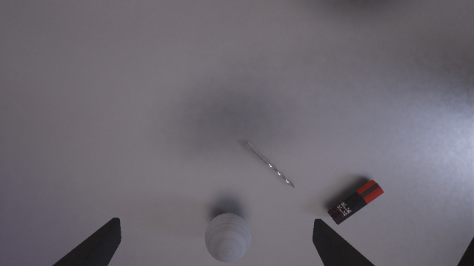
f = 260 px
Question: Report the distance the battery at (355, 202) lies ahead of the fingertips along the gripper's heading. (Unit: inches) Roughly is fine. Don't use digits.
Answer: three inches

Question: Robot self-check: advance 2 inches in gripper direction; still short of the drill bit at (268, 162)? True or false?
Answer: true

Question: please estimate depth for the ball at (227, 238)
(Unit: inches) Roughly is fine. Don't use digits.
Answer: eight inches

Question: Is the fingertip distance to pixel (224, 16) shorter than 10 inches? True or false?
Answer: true

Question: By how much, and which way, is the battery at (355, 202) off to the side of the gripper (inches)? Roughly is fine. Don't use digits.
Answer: right: five inches

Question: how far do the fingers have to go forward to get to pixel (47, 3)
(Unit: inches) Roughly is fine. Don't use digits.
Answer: four inches

